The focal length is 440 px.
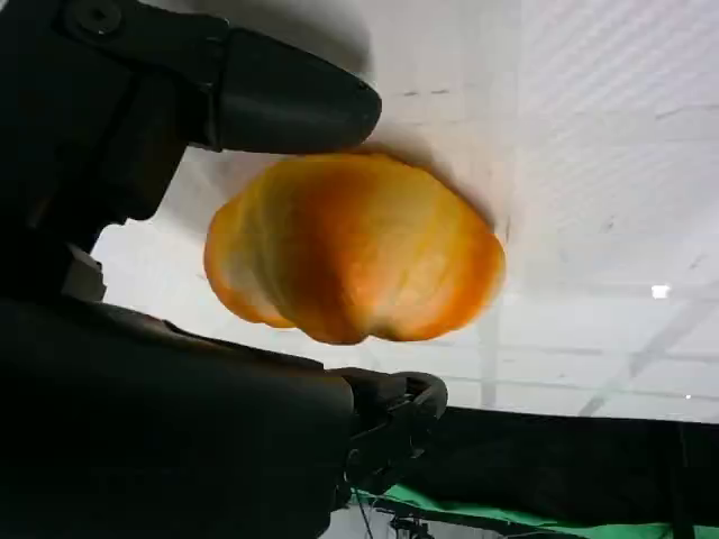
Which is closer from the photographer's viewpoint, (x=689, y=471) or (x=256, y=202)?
(x=256, y=202)

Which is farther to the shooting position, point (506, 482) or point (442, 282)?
point (506, 482)

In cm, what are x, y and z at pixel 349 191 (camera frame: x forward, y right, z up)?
(11.4, -0.2, 2.1)

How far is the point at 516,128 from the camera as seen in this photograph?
0.11 m

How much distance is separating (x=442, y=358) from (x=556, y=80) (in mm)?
239

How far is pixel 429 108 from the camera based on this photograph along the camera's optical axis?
0.366ft

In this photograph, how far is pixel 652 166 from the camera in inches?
4.61

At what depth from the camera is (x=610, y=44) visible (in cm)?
8.9

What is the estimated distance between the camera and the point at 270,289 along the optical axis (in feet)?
0.41

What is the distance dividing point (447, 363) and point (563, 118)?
9.32 inches

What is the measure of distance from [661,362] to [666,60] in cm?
22.0

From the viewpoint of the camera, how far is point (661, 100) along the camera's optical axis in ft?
0.32

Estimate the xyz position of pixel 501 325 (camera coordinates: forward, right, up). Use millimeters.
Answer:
(239, 77, -28)

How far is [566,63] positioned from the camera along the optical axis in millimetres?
94

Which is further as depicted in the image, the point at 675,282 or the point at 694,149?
the point at 675,282

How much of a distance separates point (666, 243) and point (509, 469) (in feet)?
1.94

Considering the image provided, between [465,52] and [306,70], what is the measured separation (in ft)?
0.12

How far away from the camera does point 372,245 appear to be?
11.3 centimetres

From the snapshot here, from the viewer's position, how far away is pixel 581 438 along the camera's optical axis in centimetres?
64.5

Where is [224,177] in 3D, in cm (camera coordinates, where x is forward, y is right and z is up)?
(15.4, -4.7, 3.3)

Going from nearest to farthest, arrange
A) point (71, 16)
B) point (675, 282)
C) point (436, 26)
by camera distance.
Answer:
point (71, 16) < point (436, 26) < point (675, 282)

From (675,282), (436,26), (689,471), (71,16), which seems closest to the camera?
(71,16)

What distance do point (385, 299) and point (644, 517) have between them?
2.260ft
